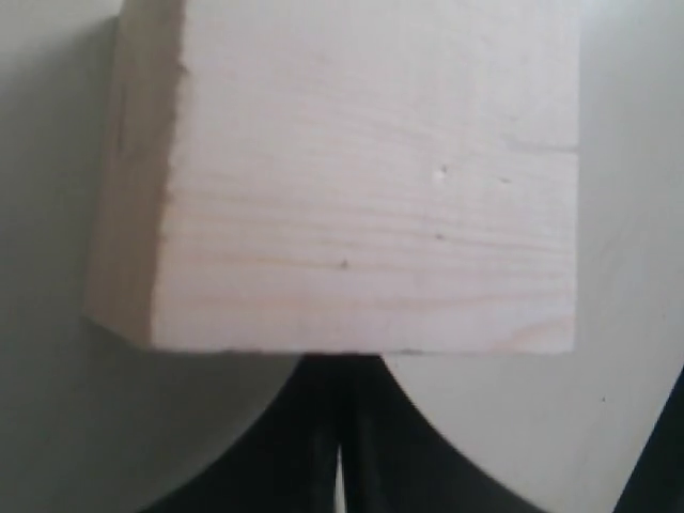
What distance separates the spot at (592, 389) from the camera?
23.0 cm.
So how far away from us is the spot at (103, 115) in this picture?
13.4 cm.
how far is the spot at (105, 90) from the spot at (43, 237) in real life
4.0 cm.
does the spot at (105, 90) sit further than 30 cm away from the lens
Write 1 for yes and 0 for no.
0
